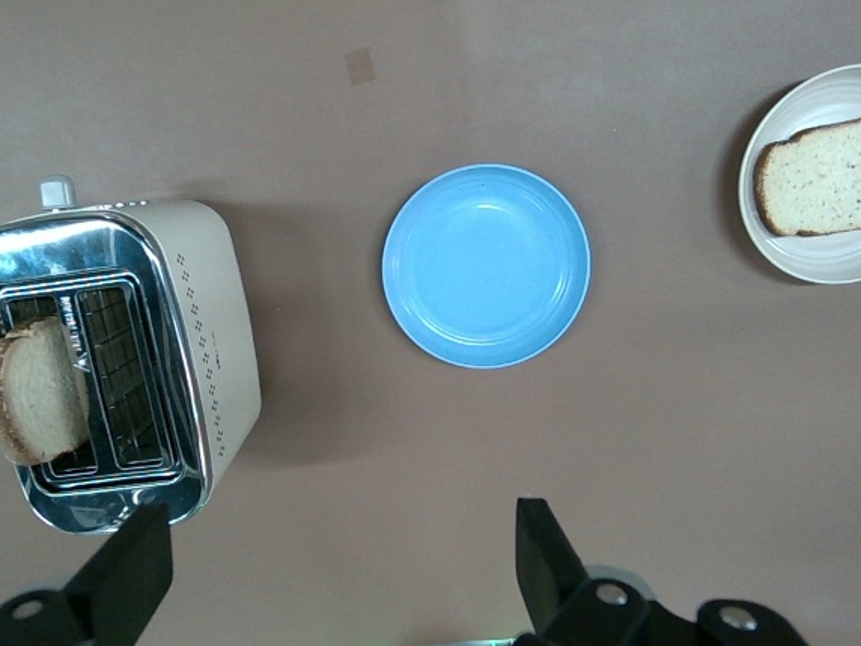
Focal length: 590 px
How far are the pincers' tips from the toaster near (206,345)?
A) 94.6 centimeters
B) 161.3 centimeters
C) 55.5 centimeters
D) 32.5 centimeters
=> D
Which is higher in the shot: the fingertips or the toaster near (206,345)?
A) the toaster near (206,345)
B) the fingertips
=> A
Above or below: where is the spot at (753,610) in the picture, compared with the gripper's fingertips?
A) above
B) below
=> B
